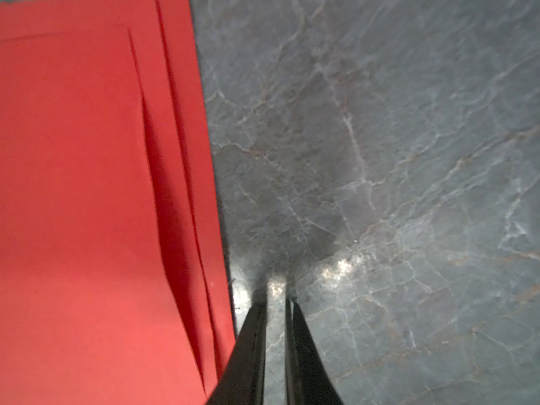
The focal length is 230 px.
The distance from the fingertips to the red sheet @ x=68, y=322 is 9.1 centimeters.
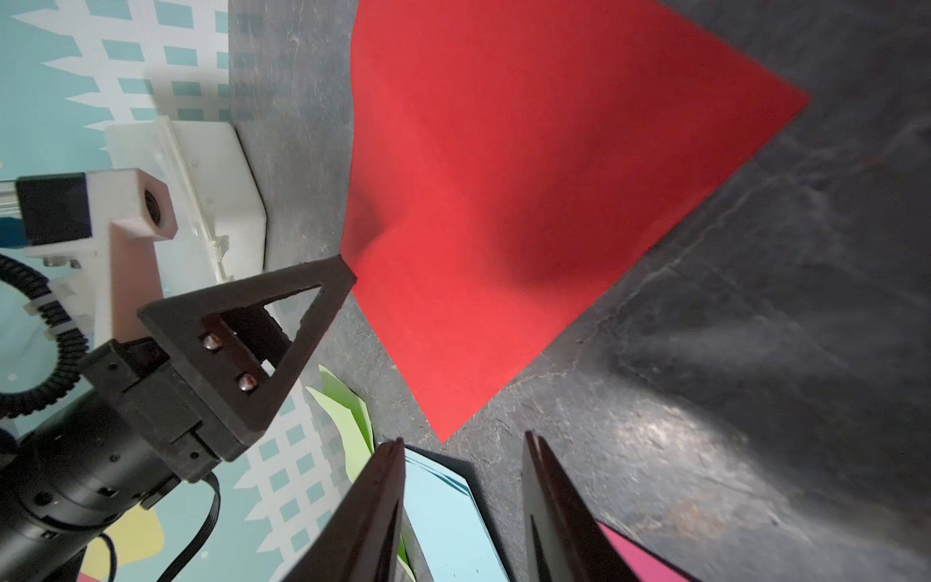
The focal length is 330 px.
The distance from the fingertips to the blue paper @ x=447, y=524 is 17.5 centimeters.
